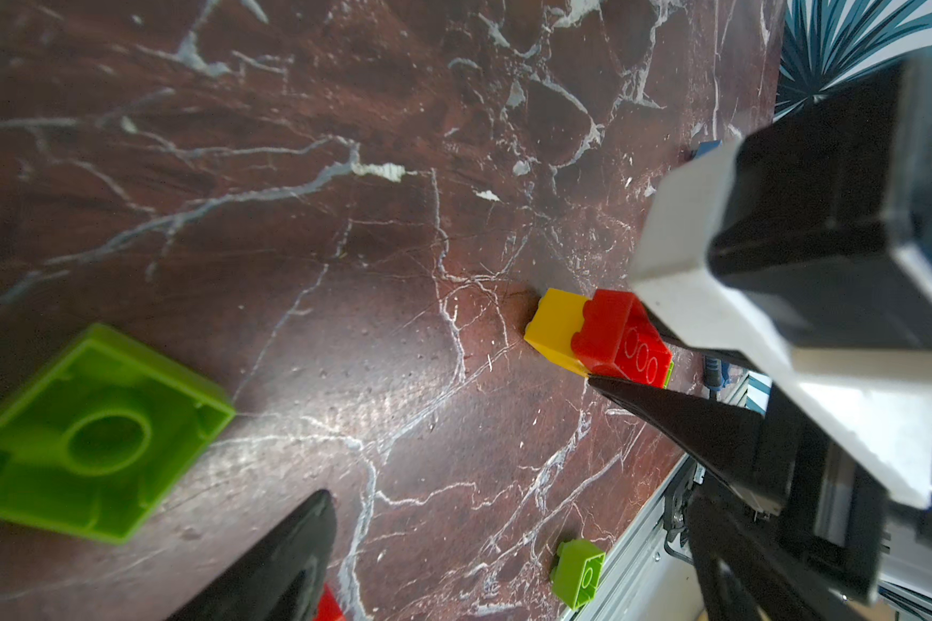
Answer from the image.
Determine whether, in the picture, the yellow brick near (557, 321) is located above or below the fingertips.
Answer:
Above.
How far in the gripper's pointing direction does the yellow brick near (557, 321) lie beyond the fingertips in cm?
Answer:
10.3 cm.
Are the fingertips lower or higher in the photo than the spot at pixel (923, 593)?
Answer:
Higher.
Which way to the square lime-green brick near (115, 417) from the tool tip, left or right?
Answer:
Left.
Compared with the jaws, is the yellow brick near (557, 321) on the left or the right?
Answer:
Right.
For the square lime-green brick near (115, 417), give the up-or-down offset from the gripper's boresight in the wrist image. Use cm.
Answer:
2.8 cm up.
